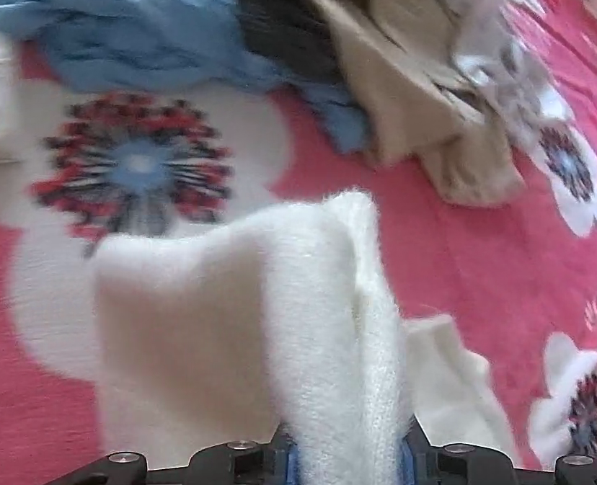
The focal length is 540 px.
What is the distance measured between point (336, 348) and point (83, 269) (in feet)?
0.650

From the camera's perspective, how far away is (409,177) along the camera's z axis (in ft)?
1.525

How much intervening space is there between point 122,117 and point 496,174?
0.348 m

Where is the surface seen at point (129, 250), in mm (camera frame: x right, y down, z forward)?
(-60, 2, 190)

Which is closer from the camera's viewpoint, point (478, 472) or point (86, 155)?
point (478, 472)

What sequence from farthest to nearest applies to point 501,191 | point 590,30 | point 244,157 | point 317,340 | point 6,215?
1. point 590,30
2. point 501,191
3. point 244,157
4. point 6,215
5. point 317,340

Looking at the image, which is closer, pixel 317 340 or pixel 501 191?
pixel 317 340

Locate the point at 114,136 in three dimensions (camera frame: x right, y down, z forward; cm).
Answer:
(-11.6, -6.8, 32.7)

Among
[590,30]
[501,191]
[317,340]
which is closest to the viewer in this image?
[317,340]

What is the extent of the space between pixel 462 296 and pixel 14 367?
342mm

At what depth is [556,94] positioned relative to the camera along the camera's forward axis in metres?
0.722

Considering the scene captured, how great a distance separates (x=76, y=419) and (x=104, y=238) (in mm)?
102

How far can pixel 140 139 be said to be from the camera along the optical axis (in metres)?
0.336

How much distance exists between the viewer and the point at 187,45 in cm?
34.8

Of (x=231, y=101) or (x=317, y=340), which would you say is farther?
(x=231, y=101)

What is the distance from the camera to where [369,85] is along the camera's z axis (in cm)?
41.0

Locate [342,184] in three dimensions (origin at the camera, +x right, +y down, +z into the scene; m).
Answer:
(0.033, -0.044, 0.417)

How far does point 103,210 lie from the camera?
302mm

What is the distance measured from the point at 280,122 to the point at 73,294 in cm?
20.8

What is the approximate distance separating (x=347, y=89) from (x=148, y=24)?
16.4 centimetres

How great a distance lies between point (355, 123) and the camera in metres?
0.426

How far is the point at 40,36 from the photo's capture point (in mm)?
301

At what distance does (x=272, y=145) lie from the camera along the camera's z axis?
0.395 metres
